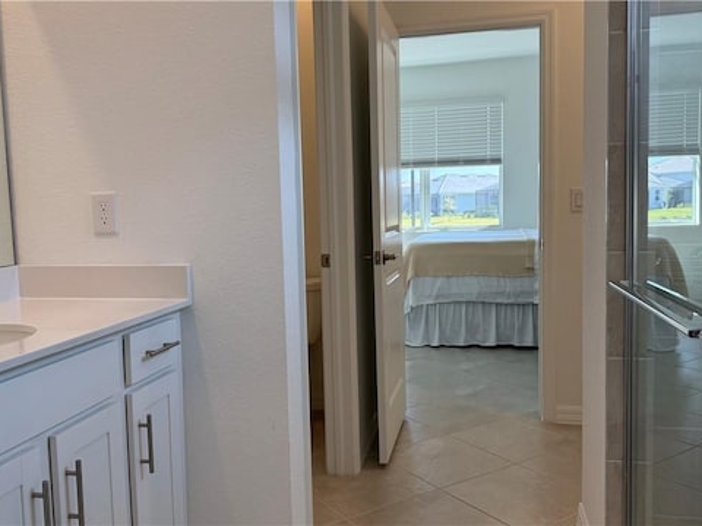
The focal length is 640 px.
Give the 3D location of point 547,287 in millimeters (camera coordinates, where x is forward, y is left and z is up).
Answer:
(3203, -974, -120)

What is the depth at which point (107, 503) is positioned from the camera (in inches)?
52.0

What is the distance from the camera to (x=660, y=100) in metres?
1.63

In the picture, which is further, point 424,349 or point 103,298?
point 424,349

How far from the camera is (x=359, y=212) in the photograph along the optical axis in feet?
9.17

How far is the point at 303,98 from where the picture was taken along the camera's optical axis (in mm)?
3298

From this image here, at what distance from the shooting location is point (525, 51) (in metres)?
6.93

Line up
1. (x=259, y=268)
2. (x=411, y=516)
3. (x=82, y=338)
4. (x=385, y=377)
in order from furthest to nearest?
(x=385, y=377), (x=411, y=516), (x=259, y=268), (x=82, y=338)

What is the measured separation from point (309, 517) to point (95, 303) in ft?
2.76

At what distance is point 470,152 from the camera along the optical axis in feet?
24.4

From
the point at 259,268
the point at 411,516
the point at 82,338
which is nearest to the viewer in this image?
the point at 82,338

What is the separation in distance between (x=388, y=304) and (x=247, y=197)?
1.26m

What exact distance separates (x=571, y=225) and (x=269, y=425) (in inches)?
81.1

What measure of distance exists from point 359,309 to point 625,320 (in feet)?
4.00

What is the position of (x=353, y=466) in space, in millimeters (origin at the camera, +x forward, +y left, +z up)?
(2628, -8, -836)

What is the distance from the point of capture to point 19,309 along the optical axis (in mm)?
1595

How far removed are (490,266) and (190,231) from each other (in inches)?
134

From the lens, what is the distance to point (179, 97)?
5.40 ft

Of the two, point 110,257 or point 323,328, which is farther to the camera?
point 323,328

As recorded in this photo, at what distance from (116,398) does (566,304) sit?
241cm

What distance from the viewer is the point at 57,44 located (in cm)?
168

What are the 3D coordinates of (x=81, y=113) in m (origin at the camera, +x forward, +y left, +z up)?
(1.69, 0.72, 0.40)

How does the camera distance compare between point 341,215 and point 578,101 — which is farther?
point 578,101
